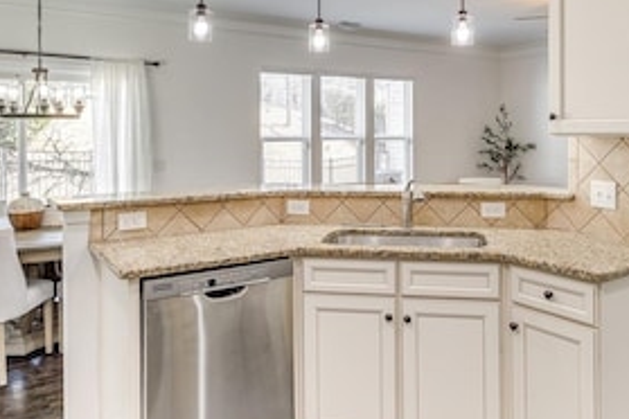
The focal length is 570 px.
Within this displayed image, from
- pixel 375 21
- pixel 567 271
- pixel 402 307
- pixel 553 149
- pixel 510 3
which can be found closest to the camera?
pixel 567 271

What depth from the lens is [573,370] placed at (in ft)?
6.89

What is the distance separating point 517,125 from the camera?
26.9ft

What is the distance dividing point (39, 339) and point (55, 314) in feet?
0.63

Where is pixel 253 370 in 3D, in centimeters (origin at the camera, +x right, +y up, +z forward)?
(-24, -64, 249)

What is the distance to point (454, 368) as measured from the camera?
95.4 inches

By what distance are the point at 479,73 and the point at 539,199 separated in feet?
19.4

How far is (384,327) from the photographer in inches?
97.2

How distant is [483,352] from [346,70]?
5.25 meters

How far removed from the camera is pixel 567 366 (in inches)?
83.6

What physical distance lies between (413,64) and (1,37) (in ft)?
15.9

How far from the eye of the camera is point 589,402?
6.76 ft

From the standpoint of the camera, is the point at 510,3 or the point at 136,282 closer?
the point at 136,282

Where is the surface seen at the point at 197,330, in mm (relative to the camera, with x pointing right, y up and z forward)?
(-440, -446, 2330)

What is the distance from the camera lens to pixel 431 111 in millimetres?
7827

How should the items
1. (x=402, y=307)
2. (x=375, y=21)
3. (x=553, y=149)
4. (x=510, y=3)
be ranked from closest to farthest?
(x=402, y=307), (x=510, y=3), (x=375, y=21), (x=553, y=149)

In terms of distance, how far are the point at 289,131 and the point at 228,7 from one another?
5.53 feet

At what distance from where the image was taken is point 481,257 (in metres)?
2.32

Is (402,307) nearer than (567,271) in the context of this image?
No

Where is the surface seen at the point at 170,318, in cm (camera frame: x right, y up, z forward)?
(-53, -39, 227)

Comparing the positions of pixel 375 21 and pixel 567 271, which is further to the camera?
pixel 375 21

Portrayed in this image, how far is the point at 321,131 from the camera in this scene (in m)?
7.02

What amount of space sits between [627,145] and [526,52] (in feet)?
20.2
